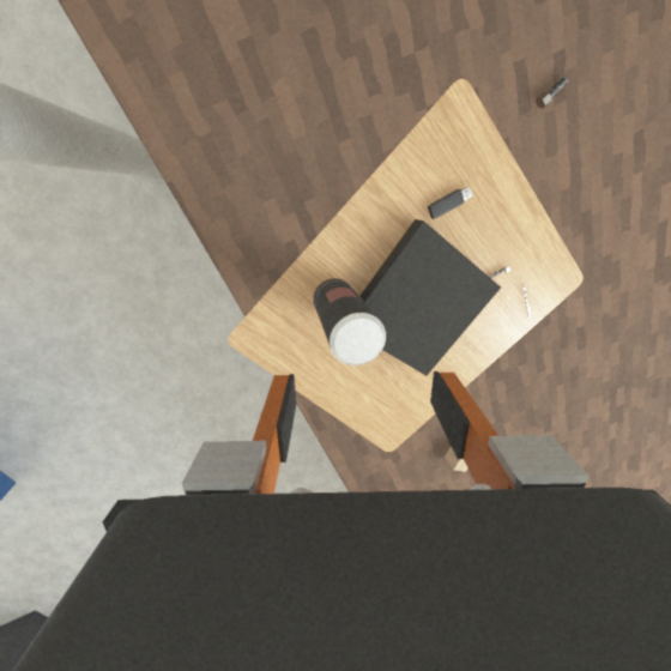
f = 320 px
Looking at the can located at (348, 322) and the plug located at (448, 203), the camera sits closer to the can.
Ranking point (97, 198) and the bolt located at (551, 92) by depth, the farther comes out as point (97, 198).
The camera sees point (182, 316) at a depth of 112.7 cm.
